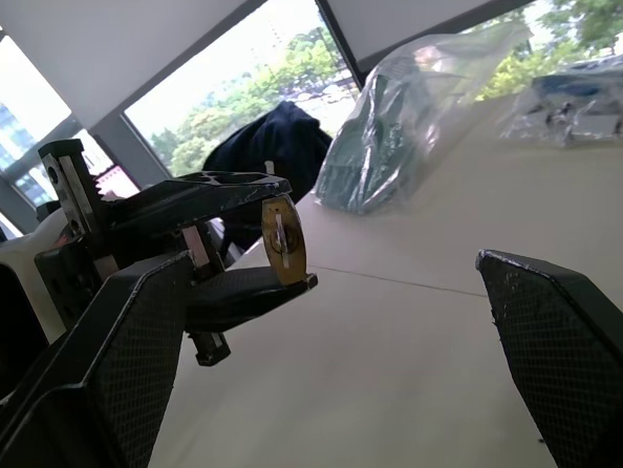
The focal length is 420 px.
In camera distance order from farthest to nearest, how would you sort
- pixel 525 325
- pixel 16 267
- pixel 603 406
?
1. pixel 16 267
2. pixel 525 325
3. pixel 603 406

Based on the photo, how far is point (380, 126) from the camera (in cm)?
51.5

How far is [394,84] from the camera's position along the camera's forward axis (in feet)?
1.736

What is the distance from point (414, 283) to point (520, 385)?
28.9 centimetres

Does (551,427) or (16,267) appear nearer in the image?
(551,427)

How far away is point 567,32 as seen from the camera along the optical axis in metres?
0.887

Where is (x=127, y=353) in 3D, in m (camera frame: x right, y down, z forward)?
(-0.029, 0.019, 0.065)

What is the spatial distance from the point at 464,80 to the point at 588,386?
0.511 metres

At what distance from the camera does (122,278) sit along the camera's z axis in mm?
76

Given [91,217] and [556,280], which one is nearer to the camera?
[556,280]

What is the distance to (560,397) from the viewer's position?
71mm

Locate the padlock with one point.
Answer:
(282,240)

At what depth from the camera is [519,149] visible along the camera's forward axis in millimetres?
443

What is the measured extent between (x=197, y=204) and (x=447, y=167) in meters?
0.430

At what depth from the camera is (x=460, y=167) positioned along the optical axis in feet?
1.580

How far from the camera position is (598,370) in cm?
6.2

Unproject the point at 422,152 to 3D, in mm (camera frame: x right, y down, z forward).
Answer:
(138, -101, 521)

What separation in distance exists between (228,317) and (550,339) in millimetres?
92
